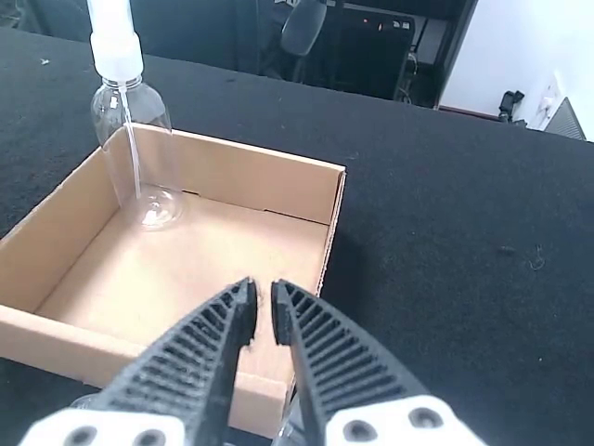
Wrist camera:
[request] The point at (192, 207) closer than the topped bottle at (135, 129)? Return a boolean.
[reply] false
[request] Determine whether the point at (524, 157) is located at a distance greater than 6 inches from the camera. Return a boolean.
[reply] true
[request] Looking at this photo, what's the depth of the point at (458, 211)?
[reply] Roughly 12.2 inches from the viewpoint.
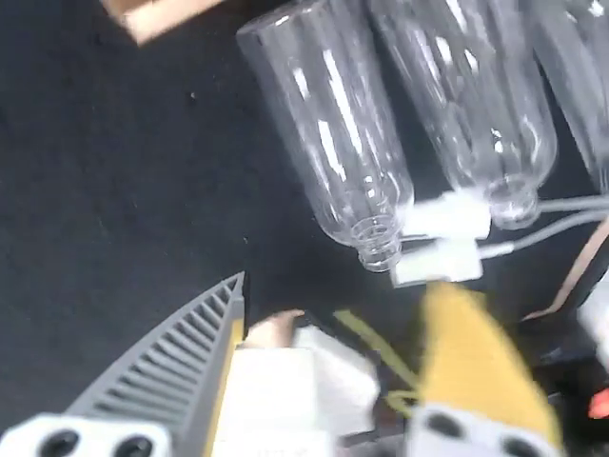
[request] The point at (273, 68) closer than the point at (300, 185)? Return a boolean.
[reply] true
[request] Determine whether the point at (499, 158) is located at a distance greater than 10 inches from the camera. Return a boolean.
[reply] false
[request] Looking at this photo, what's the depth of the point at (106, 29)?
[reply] Roughly 6.5 inches from the viewpoint.
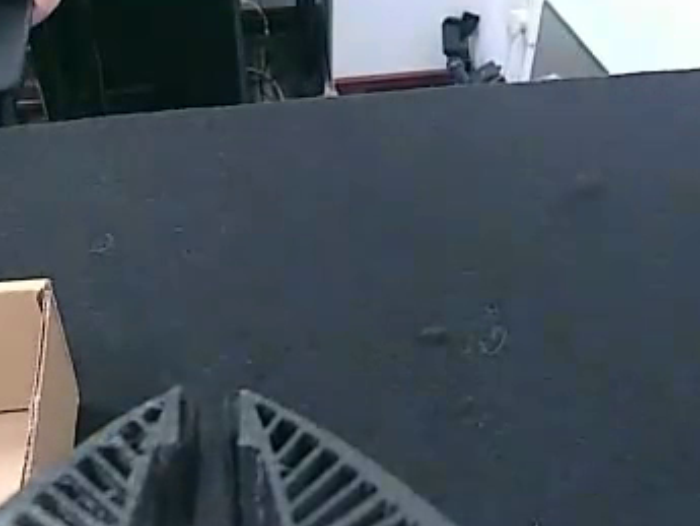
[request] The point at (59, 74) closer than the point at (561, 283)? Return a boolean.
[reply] false
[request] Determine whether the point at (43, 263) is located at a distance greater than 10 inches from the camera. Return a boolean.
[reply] true
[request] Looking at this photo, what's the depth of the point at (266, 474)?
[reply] Roughly 4.5 inches from the viewpoint.
